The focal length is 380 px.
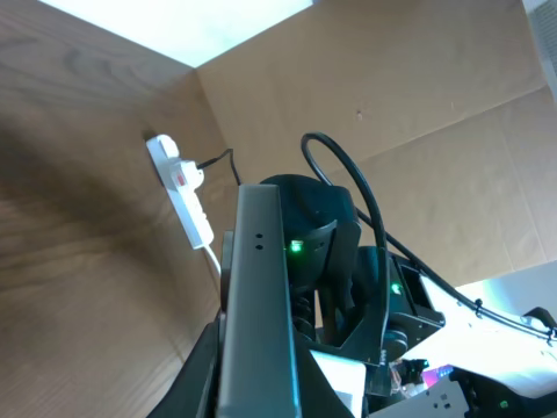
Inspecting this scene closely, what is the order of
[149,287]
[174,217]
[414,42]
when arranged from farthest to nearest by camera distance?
[414,42] > [174,217] > [149,287]

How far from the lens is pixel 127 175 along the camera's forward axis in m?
0.550

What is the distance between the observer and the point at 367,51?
93.6cm

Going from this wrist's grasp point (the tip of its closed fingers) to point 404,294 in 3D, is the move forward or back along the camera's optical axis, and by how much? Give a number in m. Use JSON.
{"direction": "forward", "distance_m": 0.180}

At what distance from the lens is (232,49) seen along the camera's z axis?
0.999m

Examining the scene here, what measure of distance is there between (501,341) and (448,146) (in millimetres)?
698

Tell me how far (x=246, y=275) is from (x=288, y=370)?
2.8cm

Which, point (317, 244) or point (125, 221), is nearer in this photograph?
point (317, 244)

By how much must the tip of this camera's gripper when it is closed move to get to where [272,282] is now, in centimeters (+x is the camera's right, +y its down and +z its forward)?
(0.3, -1.6, -0.4)

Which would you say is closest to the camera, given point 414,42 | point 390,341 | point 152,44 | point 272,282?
point 272,282

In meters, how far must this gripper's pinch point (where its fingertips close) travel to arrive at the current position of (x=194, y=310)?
0.533

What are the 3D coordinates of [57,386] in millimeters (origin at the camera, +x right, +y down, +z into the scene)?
(-198, 159, 327)

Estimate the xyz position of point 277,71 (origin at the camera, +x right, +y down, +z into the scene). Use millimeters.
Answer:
(-3, -359, 986)

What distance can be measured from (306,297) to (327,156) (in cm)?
76.4

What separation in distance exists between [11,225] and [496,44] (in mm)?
1003

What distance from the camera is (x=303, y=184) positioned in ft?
0.780

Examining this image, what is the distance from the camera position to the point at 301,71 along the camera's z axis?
975 millimetres

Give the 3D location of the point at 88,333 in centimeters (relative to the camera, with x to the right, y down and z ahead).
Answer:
(-19.7, 12.9, 38.1)

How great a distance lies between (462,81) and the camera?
35.54 inches

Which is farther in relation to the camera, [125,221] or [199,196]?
[199,196]

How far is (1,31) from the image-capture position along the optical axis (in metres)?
0.414

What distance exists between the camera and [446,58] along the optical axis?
35.51 inches

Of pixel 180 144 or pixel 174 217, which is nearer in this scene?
pixel 174 217

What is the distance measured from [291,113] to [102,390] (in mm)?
790

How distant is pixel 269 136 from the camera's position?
1016 mm

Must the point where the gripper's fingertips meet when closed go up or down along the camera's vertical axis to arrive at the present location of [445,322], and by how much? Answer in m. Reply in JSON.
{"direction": "down", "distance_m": 0.050}

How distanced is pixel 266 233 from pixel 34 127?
420mm
